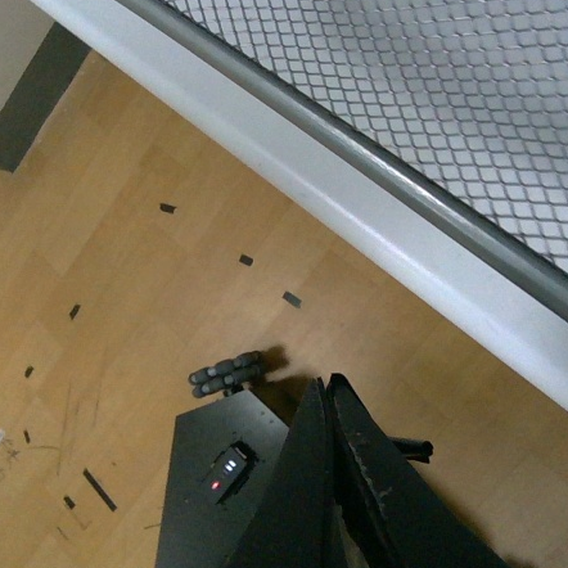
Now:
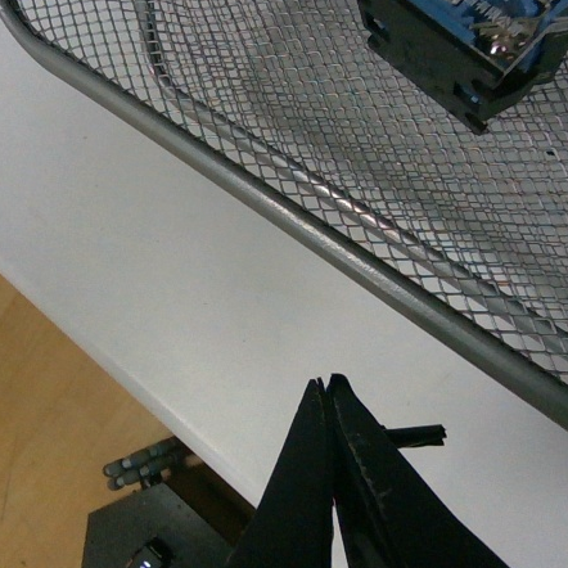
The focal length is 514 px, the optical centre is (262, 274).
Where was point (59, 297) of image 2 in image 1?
[204, 97]
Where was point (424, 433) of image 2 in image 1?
on the gripper
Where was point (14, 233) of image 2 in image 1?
[157, 41]
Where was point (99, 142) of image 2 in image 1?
out of view
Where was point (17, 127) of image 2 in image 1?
out of view
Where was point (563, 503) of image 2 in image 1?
out of view
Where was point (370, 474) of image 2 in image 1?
on the gripper
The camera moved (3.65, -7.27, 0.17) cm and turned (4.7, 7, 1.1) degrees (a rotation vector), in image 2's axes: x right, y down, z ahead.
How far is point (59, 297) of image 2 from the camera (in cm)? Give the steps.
Same point in image 1: (204, 97)
Lens distortion: small
Without the rotation = (204, 97) rotated by (-4.7, -7, -1.1) degrees = (138, 141)
Disparity in y = 141 - 297 = -156 px
Pixels from centre = 141 - 274 = -133 px
Depth = (focal length * move down - pixels from centre * move ahead) / disparity = (514 * (-7.27) - (-133) * 0.17) / (-156) = (-3736.78 - (-22.61)) / (-156) = -3714.17 / (-156) = 23.8 cm
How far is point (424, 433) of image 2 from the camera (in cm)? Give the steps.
Same point in image 1: it moves with the camera, so can't triangulate
Estimated depth ≈ 10.6 cm
